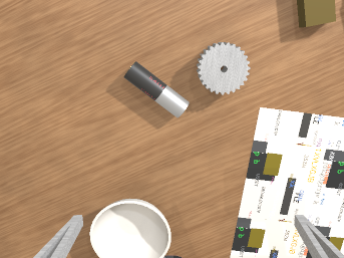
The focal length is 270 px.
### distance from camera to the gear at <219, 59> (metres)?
Depth: 0.251 metres.

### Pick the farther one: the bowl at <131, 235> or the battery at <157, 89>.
The bowl is the more distant one.

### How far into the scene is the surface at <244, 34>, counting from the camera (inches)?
Depth: 10.4 inches.

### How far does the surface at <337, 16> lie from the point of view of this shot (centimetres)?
I'd estimate 25.6 centimetres.

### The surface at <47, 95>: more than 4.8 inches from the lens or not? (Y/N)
Y

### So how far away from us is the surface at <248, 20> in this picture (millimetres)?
Its depth is about 260 millimetres.

